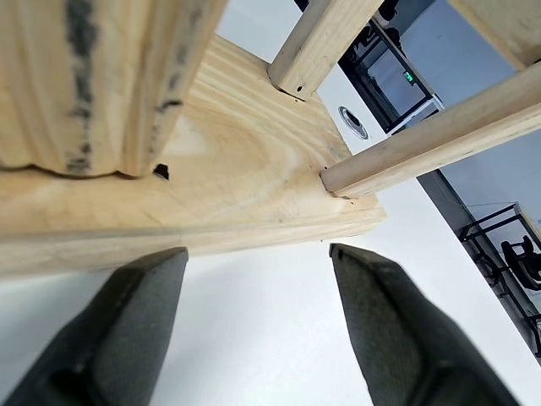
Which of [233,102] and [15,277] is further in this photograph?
[233,102]

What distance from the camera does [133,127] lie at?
7.6 centimetres

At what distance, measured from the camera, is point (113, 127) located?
2.87 inches

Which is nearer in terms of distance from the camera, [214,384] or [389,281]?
[389,281]

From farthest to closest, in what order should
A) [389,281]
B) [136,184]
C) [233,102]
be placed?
[233,102], [136,184], [389,281]

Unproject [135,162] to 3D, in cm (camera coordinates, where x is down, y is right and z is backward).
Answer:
(-1.9, -4.4, -8.5)

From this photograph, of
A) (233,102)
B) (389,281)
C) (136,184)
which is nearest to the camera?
(389,281)

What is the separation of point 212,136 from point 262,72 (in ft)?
0.341

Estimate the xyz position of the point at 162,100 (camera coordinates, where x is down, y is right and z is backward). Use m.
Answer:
(-0.034, -0.030, -0.073)

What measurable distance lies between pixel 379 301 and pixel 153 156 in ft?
0.269

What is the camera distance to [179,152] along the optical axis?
0.363ft

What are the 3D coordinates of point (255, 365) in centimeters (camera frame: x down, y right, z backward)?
(6.5, -0.5, -11.6)

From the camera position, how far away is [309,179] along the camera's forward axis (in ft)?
0.536

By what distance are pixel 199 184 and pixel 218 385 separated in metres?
0.081

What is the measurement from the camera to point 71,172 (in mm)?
78

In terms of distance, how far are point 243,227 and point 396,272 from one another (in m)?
0.065

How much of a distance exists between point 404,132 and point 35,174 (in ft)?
0.500

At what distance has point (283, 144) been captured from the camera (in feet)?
0.546

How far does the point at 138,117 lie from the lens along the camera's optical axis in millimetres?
74

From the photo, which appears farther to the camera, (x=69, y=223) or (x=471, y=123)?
(x=471, y=123)

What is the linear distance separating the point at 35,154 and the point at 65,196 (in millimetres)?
14

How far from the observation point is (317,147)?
18.9 cm

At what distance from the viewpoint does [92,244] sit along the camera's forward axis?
0.268ft
